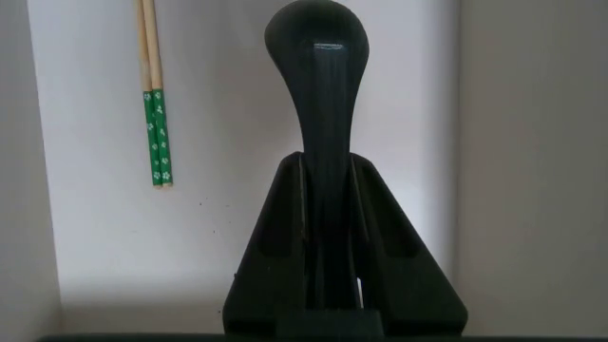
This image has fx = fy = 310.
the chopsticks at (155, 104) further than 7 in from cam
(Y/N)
Y.
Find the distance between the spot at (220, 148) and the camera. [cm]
Its depth is about 25 cm.
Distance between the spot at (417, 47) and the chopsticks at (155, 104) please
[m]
Best guess: 0.21 m.
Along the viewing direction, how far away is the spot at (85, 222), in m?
The camera is 0.25 m from the spot at (85, 222).
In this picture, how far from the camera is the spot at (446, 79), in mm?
About 250 mm from the camera.
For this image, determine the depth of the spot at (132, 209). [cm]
The spot at (132, 209) sits about 25 cm away.
